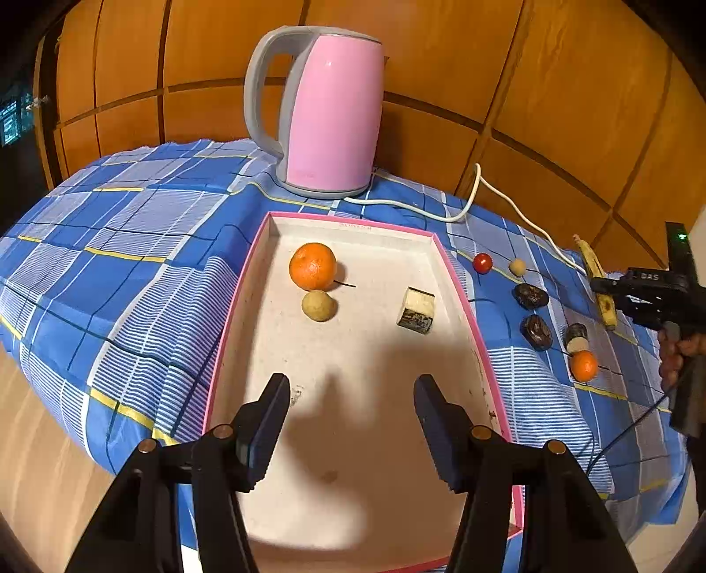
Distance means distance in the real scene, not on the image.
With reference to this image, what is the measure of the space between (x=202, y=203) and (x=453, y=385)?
14.54 inches

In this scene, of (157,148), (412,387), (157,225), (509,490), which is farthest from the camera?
(157,148)

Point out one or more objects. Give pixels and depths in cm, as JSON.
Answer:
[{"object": "blue checked cloth", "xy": [146, 247], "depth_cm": 24.4}, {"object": "tray", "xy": [238, 309], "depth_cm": 18.6}, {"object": "kettle", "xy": [331, 119], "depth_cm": 27.2}]

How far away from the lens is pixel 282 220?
0.270m

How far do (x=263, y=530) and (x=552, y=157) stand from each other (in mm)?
676

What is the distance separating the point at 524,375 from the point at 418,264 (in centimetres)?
16.2

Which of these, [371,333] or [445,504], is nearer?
[445,504]

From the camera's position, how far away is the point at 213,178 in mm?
354

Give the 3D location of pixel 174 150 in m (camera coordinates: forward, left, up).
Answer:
(0.449, 0.407, 0.361)

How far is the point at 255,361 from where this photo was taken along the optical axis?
0.601 ft

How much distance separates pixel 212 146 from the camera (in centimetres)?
46.8

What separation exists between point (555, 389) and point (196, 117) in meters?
0.812

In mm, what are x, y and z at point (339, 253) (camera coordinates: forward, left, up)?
(279, 12, 57)

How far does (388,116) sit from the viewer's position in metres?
0.410

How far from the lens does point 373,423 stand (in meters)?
0.169

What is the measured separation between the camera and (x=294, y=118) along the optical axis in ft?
0.895

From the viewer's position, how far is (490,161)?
428mm

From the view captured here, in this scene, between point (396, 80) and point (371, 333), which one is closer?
point (371, 333)
